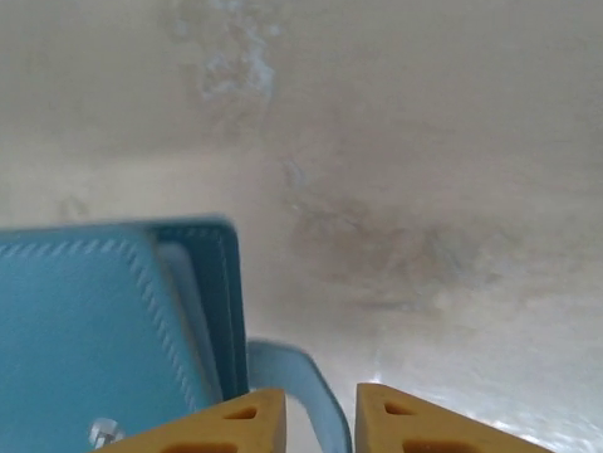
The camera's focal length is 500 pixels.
is pixel (111,438) behind pixel (131,165) depth-wise
Yes or no?
no
Report the depth difference of pixel (44,40) with respect to pixel (594,176). No need to be exact. Don't use digits.
fourteen centimetres
How far would I have to move to get from pixel (594,176) to pixel (111,438) in a straight line? No need to be exact. Don't use digits.
fifteen centimetres
For pixel (285,359) and pixel (539,351), which is farther from the camera?
pixel (539,351)
Say the depth of pixel (550,189). No need to be exact. Don't use digits.
fifteen centimetres
